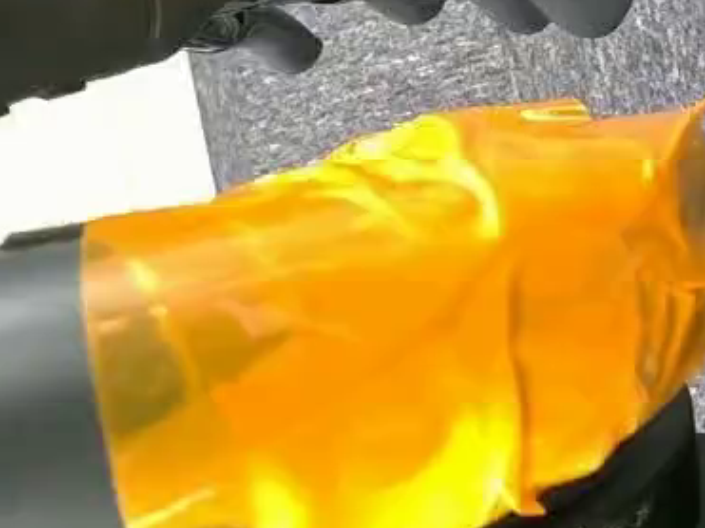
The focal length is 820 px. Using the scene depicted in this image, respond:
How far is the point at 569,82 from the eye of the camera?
60.4 cm

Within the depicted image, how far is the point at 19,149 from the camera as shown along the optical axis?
2.826ft

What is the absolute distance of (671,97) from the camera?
1.785ft

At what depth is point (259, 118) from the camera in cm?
91.3

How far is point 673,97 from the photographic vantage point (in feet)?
1.780

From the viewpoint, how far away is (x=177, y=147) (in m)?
0.964
